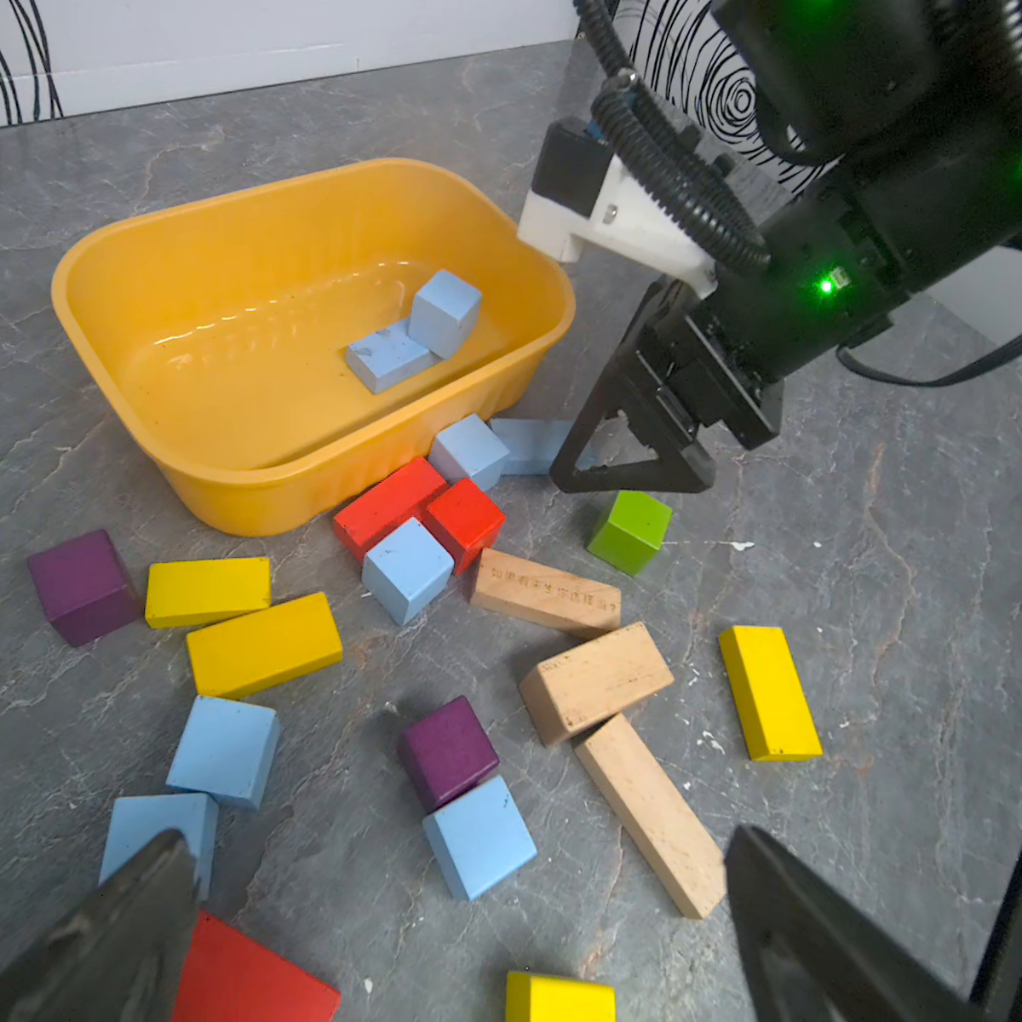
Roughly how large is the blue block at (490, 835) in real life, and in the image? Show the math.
Physical span ≈ 3.4 cm
Edges: (439, 863), (522, 818)
Apparent span = √((522 − 439)² + (863 − 818)²) = 94 px
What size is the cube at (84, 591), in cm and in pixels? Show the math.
Physical span ≈ 3.8 cm
Edges: (62, 543), (104, 633)
Apparent span = √((104 − 62)² + (633 − 543)²) = 99 px
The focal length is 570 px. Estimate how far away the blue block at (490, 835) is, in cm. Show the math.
Depth = focal length × physical span / apparent span = 570 × 3.4 / 94 = 20.6 cm
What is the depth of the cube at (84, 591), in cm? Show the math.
Depth = focal length × physical span / apparent span = 570 × 3.8 / 99 = 21.9 cm
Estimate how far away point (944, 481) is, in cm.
41.7
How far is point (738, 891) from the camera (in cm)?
9.0
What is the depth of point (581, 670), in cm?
25.1
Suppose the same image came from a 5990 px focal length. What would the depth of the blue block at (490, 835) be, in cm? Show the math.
Depth = focal length × physical span / apparent span = 5990 × 3.4 / 94 = 216.7 cm
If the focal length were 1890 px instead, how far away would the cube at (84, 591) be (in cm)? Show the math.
Depth = focal length × physical span / apparent span = 1890 × 3.8 / 99 = 72.5 cm
